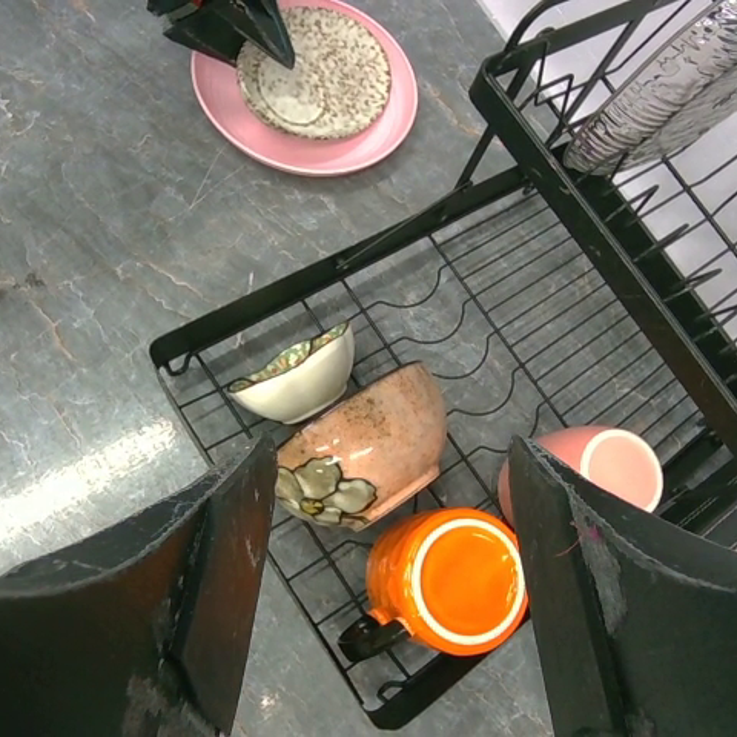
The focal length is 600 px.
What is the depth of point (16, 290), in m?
0.443
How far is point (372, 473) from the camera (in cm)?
33.7
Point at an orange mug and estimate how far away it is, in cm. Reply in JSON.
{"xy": [444, 579], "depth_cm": 34.7}
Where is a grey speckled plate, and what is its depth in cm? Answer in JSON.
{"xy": [332, 95], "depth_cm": 53.6}
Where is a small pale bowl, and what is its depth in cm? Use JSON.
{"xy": [304, 380], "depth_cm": 38.8}
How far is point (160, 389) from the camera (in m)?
0.448
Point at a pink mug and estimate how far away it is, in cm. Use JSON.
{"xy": [608, 456], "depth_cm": 37.5}
